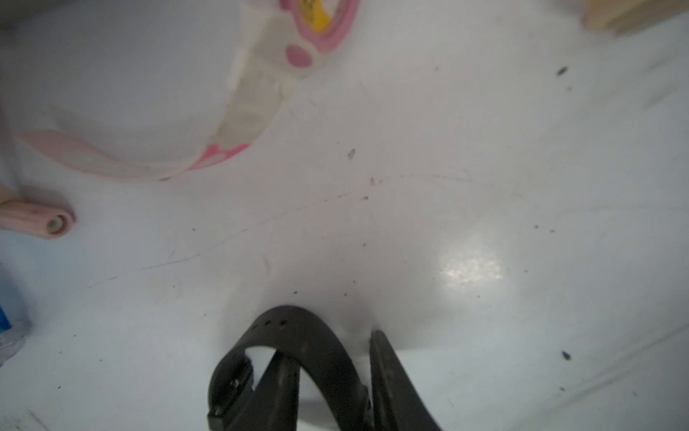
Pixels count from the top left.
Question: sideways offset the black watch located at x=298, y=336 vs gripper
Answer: Looks like 0.015 metres to the left.

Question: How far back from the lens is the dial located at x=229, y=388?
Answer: The dial located at x=229, y=388 sits about 0.103 metres away.

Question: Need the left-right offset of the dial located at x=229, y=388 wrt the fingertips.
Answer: That's 0.048 metres to the left.

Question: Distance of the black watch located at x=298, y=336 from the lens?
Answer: Maybe 0.085 metres.

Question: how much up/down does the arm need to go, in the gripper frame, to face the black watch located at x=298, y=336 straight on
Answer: Around 0.013 metres up, I think.

